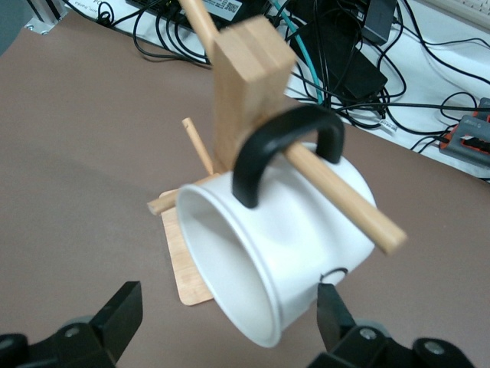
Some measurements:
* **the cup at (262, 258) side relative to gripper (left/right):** right
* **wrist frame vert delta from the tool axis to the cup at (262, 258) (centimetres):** up 3
